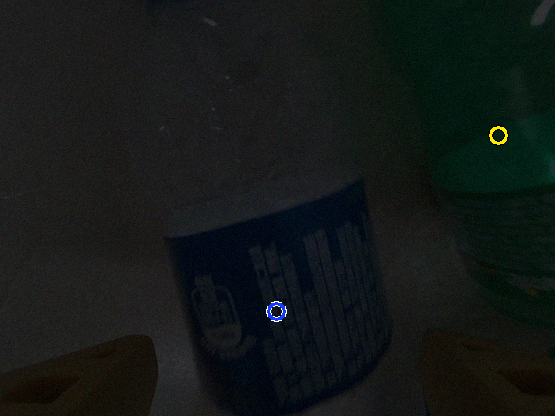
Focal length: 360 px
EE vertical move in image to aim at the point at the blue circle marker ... Up.
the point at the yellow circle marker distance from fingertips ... 0.074 metres.
